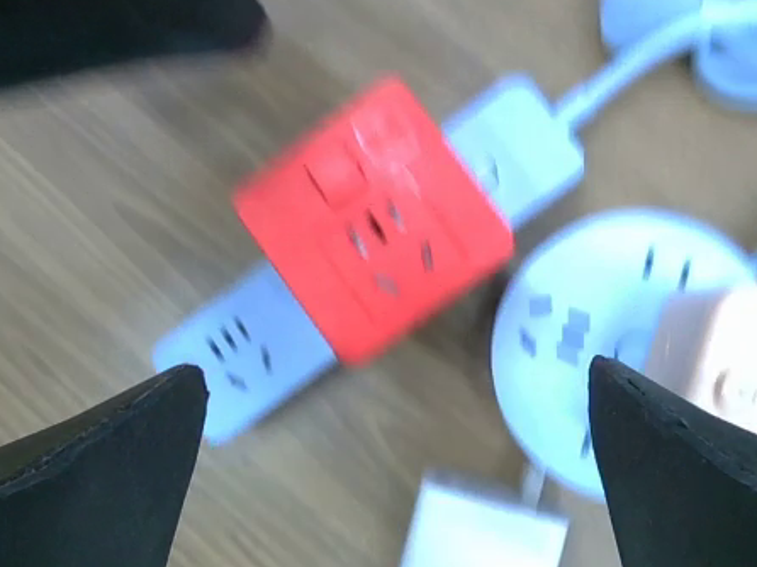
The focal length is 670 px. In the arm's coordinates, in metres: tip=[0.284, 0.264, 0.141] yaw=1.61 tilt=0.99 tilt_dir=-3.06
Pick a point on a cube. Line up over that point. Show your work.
Cube: at (374, 219)
Where the gripper would land: (423, 373)
Error right in the picture ≈ -0.007 m
Error up in the picture ≈ 0.041 m
Picture right, in the arm's axes = (cos(yaw), sin(yaw)) = (cos(1.61), sin(1.61)) = (-0.039, 0.999)
Picture up, in the arm's axes = (-sin(yaw), cos(yaw)) = (-0.999, -0.039)
Move = error right * picture right + error up * picture up = -0.007 * (-0.039, 0.999) + 0.041 * (-0.999, -0.039) = (-0.041, -0.009) m
New position = tip + move = (0.284, 0.264) + (-0.041, -0.009) = (0.243, 0.255) m
Length of the move = sqrt((-0.041)^2 + (-0.009)^2) = 0.042 m
Lined up to begin with (within 0.02 m)? 0.042 >= 0.02, so no
